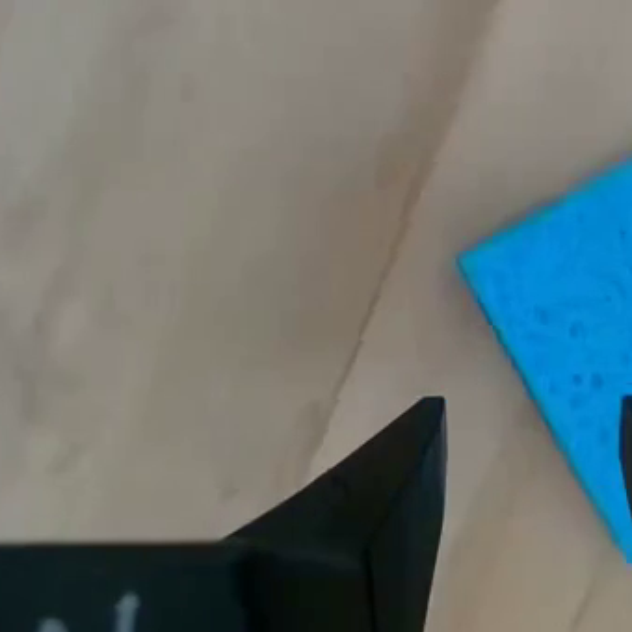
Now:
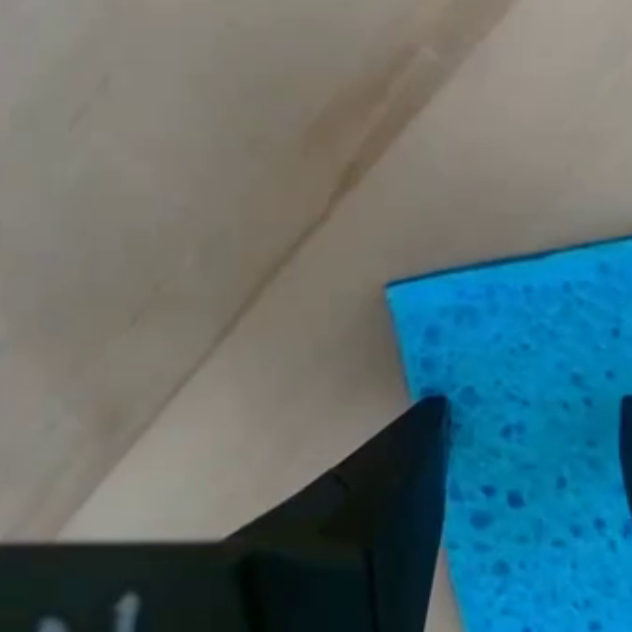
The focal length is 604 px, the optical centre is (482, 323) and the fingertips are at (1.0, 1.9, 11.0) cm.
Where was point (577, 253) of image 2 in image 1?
[580, 191]
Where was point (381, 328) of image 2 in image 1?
[464, 288]
